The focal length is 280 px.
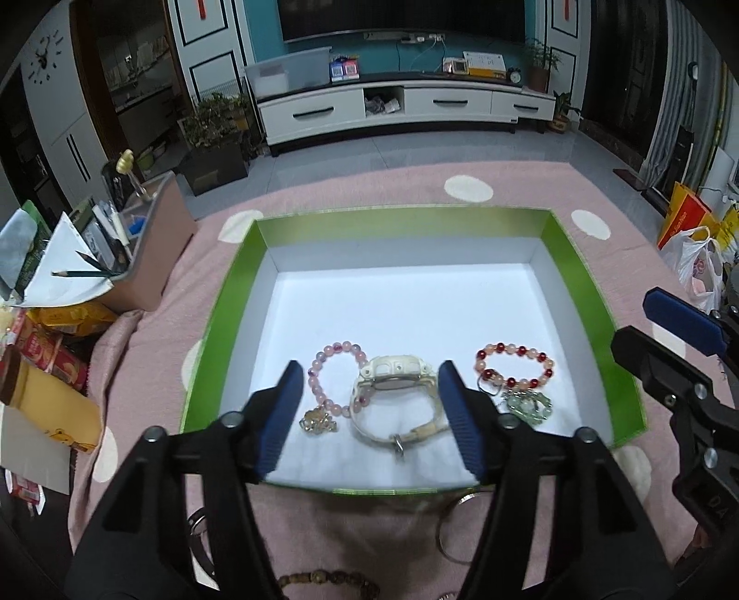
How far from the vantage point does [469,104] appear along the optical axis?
4.714ft

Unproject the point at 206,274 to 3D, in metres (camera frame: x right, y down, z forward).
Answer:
(-0.199, -0.021, 0.305)

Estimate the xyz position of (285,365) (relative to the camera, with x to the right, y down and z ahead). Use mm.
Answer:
(-70, 61, 224)

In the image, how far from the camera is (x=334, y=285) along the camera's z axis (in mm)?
273

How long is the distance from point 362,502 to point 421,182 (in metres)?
0.39

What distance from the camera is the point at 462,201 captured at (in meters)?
0.35

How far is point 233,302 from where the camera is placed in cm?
20.0

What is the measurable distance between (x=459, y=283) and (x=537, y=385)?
121 millimetres

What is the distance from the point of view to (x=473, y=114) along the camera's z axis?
150.0 cm

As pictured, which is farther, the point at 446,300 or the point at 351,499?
the point at 446,300

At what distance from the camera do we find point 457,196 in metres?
0.36

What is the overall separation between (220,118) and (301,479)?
1.88 metres

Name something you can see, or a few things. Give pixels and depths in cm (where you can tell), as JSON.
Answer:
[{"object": "green box", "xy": [582, 259], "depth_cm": 17.6}, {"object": "pink bead bracelet", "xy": [334, 383]}, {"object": "green pendant", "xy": [528, 403], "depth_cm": 17.3}, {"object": "brown bead bracelet", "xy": [324, 579]}, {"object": "cream watch", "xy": [396, 393], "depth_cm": 20.3}]

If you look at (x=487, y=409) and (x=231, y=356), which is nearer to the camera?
(x=487, y=409)

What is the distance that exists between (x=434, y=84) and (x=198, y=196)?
1549mm

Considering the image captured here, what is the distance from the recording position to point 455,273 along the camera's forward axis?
0.27 m

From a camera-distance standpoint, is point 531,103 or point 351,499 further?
point 531,103

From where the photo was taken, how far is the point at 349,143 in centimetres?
156.2
